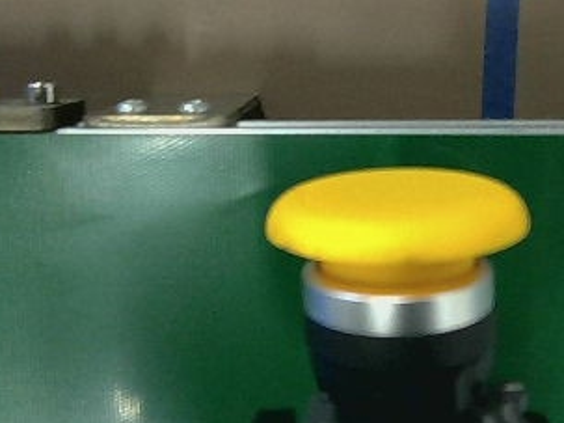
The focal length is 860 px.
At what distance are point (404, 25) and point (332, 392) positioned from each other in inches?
5.88

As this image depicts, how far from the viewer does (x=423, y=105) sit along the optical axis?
260mm

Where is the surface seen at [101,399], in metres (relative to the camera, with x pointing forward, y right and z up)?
(0.214, -0.043, -0.045)

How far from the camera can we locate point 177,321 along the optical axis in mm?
209

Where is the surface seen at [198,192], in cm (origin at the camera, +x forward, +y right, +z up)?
(20.2, -1.9, 0.4)

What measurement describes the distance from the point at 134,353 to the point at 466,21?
0.441ft

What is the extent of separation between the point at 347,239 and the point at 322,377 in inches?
0.94

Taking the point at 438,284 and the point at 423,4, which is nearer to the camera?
the point at 438,284

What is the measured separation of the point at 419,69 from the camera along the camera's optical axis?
0.258m

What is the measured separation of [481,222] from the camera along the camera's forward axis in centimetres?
12.9

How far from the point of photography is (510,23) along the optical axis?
253 mm

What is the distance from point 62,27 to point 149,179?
87 millimetres

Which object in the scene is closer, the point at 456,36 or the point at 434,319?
the point at 434,319

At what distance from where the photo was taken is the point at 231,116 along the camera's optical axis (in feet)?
0.668

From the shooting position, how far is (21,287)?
210 mm

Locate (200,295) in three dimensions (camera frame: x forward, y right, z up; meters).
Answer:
(0.207, -0.019, -0.020)

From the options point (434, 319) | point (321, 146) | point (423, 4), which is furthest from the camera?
point (423, 4)

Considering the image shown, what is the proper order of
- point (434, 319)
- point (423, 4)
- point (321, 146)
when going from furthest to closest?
point (423, 4), point (321, 146), point (434, 319)

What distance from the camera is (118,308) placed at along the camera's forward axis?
0.209 m

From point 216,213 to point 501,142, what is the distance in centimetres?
6.8

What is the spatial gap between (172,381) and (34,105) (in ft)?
0.238

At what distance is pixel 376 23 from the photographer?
0.256 m

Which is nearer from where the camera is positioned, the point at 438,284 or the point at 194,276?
the point at 438,284
